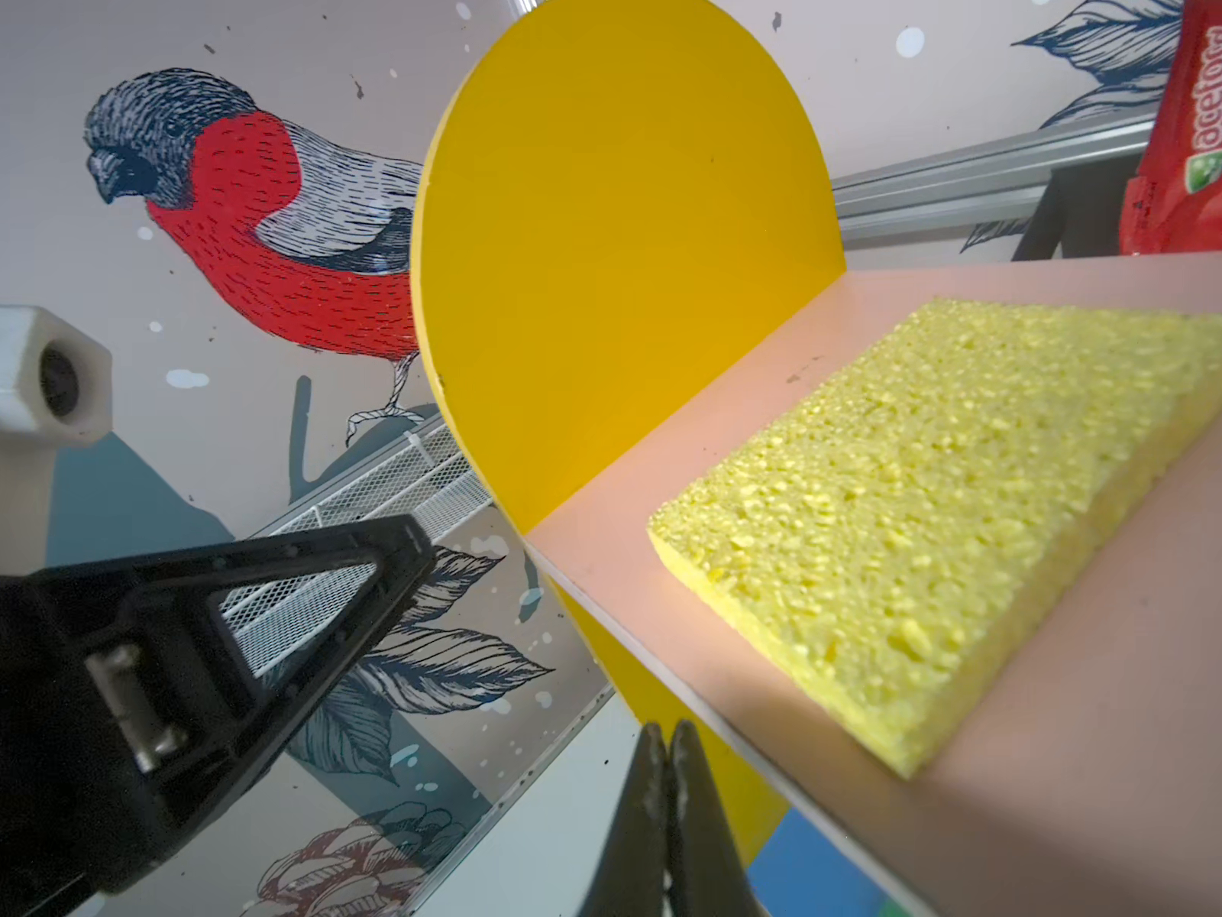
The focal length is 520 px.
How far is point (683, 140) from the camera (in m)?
0.187
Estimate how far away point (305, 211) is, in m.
0.424
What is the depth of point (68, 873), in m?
0.107
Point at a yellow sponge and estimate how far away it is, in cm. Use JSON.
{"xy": [886, 539], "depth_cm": 10.1}
